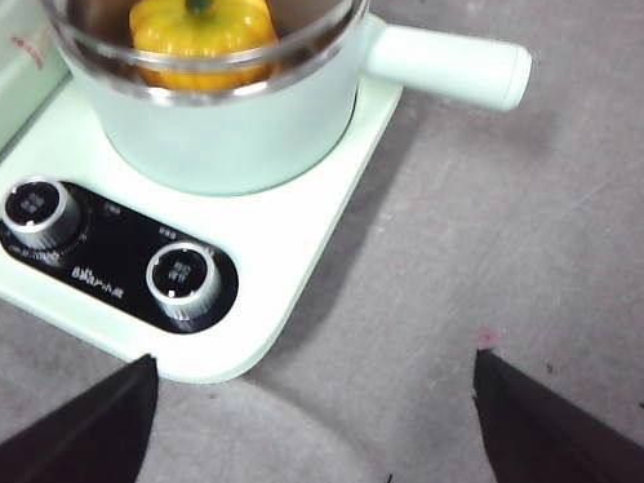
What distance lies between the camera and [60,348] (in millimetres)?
339

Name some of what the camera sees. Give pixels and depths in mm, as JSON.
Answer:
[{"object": "steamer", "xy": [240, 132], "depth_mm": 269}, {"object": "yellow pumpkin", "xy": [200, 27], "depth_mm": 308}]

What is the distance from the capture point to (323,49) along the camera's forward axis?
9.94 inches

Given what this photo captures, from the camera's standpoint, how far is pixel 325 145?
1.059 ft

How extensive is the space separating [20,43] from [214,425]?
0.780 feet

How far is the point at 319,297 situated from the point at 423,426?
0.09 metres

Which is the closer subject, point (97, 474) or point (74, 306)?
point (97, 474)

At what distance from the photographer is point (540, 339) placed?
346 mm

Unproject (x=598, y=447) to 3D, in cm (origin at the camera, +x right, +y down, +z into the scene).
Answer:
(3.9, 2.9, 8.3)

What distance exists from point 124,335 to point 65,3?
0.17 metres

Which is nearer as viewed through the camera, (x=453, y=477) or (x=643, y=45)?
(x=453, y=477)

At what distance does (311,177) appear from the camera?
1.071 feet

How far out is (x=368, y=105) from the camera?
349mm

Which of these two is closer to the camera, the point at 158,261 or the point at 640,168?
the point at 158,261

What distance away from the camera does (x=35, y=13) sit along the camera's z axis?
1.076 feet

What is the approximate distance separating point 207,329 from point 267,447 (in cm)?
8.0

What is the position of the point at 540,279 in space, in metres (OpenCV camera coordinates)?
(0.134, 0.023, 0.362)

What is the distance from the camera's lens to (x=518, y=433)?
9.9 cm
